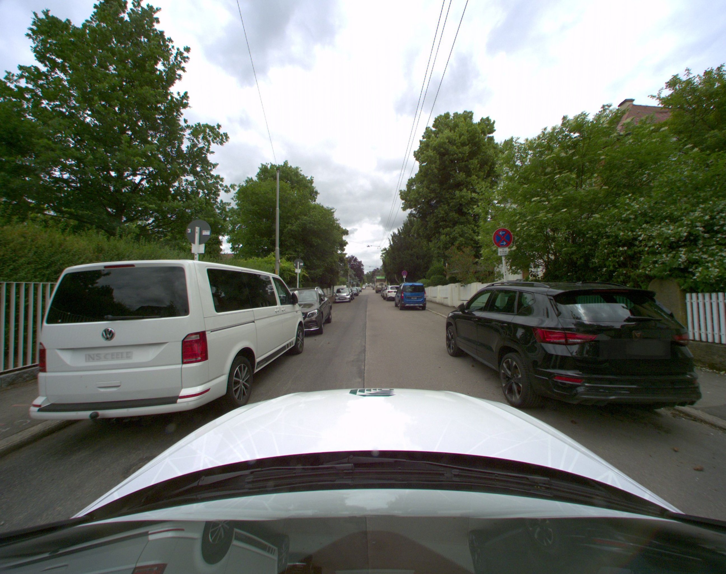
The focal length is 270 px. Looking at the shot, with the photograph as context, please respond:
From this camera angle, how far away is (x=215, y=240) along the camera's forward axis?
76.4 ft

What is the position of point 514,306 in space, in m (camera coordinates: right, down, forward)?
(2.03, 0.29, 3.78)

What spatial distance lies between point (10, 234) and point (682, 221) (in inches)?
462

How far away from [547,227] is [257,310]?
834cm

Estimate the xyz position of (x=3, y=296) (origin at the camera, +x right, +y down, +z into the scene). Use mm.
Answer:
(-5907, 186, 4402)

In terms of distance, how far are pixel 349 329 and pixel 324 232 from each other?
1457 centimetres

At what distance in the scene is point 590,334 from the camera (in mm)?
2909

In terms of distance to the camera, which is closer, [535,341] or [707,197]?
[535,341]

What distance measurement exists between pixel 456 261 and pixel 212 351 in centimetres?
1510

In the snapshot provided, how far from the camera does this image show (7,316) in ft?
14.4

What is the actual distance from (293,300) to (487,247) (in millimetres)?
7223

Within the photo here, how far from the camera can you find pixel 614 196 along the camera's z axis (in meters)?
7.20

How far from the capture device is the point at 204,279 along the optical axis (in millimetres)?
3187

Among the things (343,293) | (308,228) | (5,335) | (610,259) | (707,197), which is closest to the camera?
(5,335)

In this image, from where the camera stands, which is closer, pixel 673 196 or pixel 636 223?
pixel 673 196

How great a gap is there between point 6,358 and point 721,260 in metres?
11.8

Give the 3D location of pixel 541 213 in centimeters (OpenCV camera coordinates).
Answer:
(465, -191, 728)

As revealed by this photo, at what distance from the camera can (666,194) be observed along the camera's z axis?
5709mm

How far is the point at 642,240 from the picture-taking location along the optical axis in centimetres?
556

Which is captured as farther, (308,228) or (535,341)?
(308,228)

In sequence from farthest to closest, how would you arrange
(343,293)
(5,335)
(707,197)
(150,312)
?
(343,293) → (707,197) → (5,335) → (150,312)

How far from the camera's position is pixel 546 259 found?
9.44 metres

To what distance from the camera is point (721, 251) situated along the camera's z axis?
183 inches
